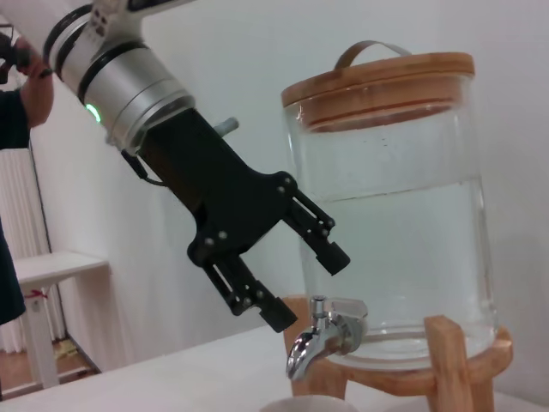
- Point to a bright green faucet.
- I don't see the bright green faucet anywhere in the frame.
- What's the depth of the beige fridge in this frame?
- I can't tell, because I don't see any beige fridge.
